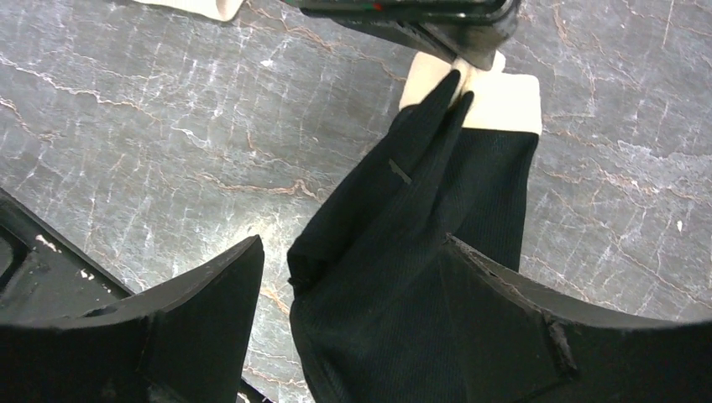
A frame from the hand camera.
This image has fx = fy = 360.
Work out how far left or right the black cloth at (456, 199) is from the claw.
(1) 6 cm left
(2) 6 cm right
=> 2
